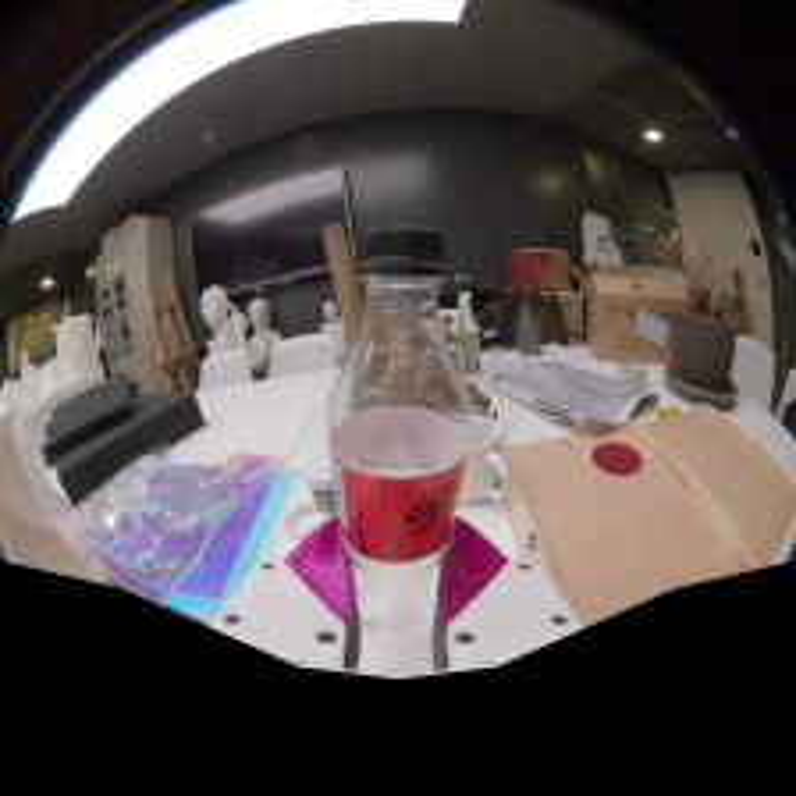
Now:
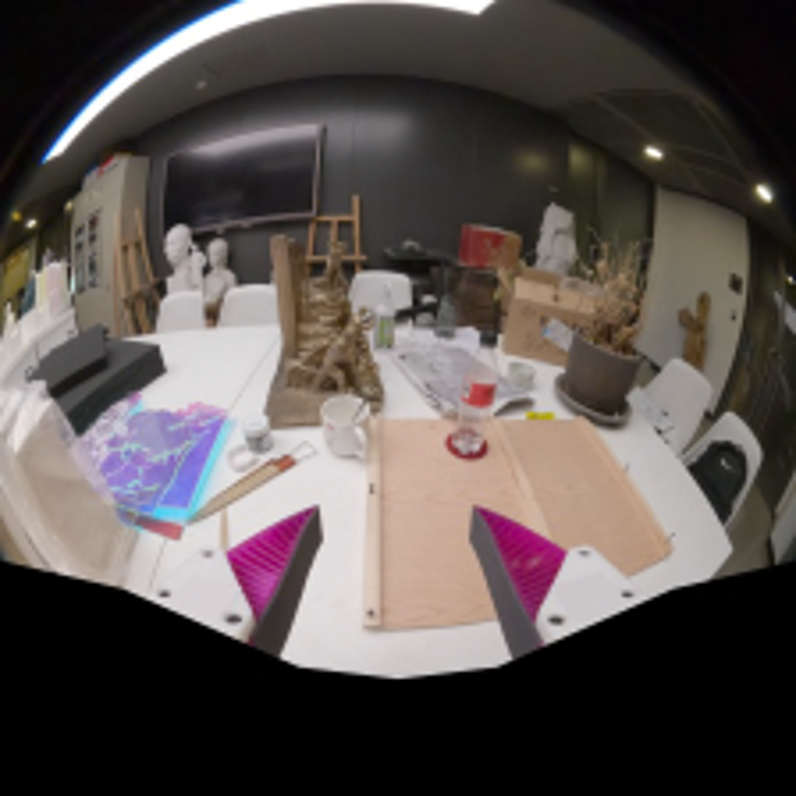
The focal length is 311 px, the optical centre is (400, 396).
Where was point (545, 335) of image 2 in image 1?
[636, 331]
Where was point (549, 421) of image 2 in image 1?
[678, 415]
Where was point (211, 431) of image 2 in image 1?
[260, 487]
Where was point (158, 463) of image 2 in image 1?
[181, 531]
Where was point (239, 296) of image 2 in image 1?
[288, 349]
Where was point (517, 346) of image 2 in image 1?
[610, 350]
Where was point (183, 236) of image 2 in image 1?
[219, 296]
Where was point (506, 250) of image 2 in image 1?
[556, 268]
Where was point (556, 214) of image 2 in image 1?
[593, 223]
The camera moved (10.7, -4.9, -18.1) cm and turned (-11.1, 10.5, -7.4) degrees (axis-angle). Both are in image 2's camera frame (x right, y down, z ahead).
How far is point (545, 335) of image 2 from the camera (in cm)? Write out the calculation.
In image 1: (636, 331)
Lens distortion: too large to triangulate
Depth by eye ~ 98.4 cm
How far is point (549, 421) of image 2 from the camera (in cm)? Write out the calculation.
In image 1: (678, 415)
Lens distortion: too large to triangulate
Depth by eye ~ 71.6 cm
